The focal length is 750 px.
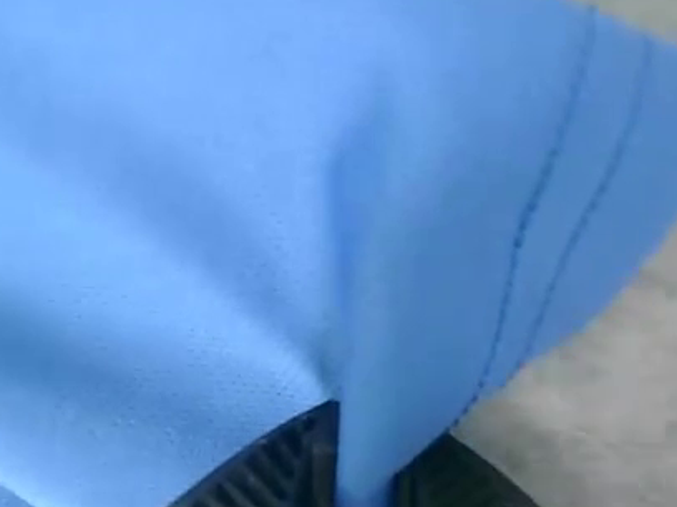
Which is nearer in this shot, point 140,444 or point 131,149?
point 131,149

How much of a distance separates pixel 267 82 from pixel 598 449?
0.09 meters

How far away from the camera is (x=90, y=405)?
0.454 feet

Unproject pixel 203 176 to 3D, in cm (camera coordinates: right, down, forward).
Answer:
(-2.1, -1.2, 12.0)

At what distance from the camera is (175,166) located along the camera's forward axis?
0.12m

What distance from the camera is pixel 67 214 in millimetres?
125

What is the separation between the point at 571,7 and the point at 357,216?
4.3 centimetres

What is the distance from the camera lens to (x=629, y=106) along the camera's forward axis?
4.21 inches

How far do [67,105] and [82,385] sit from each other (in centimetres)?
5.0

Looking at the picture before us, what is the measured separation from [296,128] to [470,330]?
0.04 m

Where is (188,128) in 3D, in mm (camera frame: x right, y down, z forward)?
(-22, -19, 118)

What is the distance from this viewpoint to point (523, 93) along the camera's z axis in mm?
108

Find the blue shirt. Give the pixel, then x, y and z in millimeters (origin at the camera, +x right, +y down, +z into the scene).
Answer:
(170, 191), at (-26, -10, 121)

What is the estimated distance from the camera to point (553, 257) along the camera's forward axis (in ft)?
0.38

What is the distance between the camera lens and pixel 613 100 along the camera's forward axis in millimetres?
107

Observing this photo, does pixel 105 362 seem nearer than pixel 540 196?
No

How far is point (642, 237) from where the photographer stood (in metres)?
0.12
